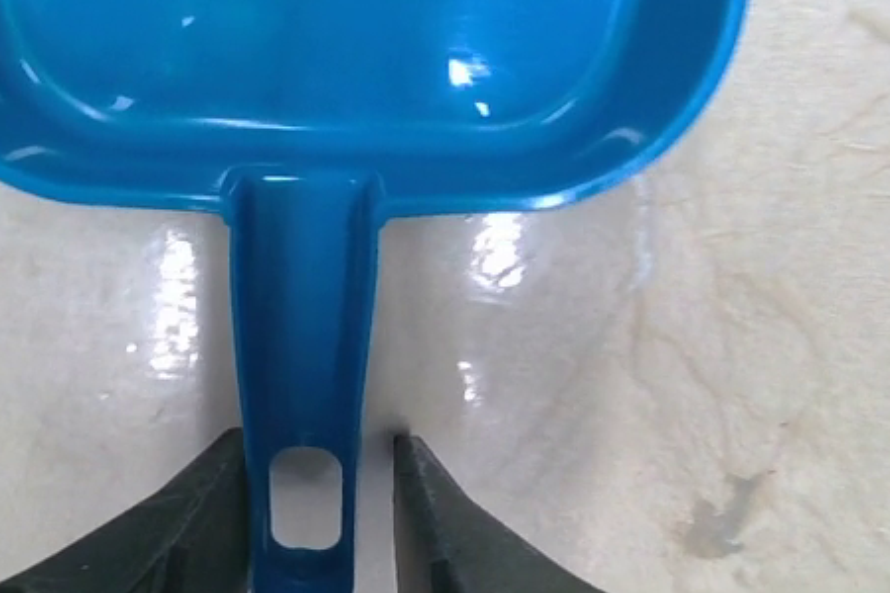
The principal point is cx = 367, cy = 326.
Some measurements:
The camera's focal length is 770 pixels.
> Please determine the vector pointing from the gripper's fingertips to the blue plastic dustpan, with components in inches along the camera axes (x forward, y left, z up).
[-1.0, 0.0, 2.7]
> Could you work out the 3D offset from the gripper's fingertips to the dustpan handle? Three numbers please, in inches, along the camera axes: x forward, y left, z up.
[-1.1, 0.1, 1.5]
